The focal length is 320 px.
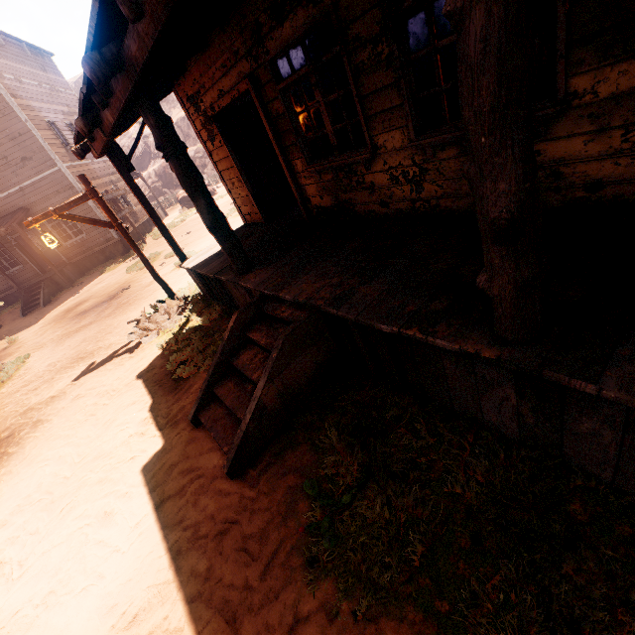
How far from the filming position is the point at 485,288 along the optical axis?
6.21 ft

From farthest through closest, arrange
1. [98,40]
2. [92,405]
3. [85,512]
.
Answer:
[92,405], [85,512], [98,40]

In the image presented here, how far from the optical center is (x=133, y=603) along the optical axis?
8.73 feet

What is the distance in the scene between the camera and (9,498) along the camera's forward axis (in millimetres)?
4516

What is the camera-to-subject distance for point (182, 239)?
51.7ft

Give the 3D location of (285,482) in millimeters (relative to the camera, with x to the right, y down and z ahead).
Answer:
(-305, 1563, 3004)

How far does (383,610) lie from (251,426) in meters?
1.80

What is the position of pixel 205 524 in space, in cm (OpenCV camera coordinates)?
(-104, 193, 297)

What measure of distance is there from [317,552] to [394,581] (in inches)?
23.6

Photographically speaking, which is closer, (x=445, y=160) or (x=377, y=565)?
(x=377, y=565)

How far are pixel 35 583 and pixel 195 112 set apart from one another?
7.61m

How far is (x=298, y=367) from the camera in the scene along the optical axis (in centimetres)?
344

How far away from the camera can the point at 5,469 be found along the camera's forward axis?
5148 mm

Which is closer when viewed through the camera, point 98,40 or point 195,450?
point 98,40

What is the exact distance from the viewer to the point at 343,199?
16.3 feet

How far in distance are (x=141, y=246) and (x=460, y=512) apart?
18996 millimetres

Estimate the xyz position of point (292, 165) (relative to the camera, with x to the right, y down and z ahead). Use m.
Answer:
(-0.43, -2.57, 5.35)

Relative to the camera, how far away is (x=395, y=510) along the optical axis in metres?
2.43

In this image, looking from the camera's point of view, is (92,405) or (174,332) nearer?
(92,405)

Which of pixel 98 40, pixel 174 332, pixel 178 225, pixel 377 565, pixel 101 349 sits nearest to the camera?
pixel 377 565

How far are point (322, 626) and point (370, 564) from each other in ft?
1.54

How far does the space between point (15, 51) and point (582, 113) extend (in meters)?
25.4

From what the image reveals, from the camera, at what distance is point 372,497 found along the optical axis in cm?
253
